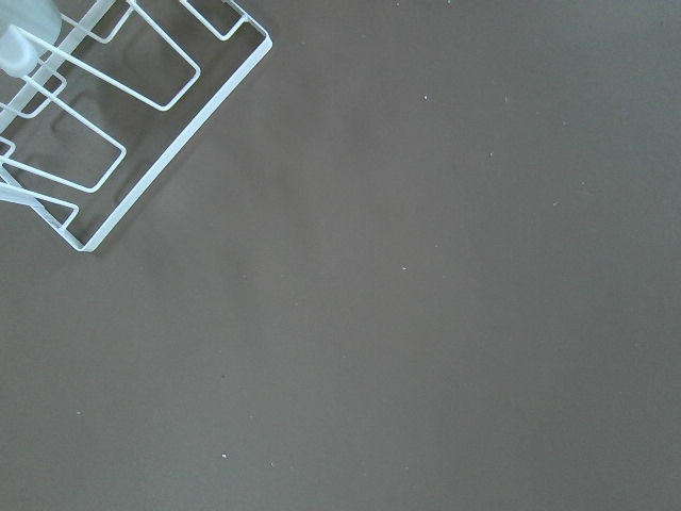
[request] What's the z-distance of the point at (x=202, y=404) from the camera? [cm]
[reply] Close to 39 cm.
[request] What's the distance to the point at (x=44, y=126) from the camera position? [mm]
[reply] That's 411 mm.
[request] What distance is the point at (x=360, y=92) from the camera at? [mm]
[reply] Its depth is about 388 mm.
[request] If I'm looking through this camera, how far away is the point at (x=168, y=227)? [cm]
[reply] Estimated at 40 cm.
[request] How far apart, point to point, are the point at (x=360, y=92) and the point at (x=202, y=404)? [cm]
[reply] That's roughly 28 cm.
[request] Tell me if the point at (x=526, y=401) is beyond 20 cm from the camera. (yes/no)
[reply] yes
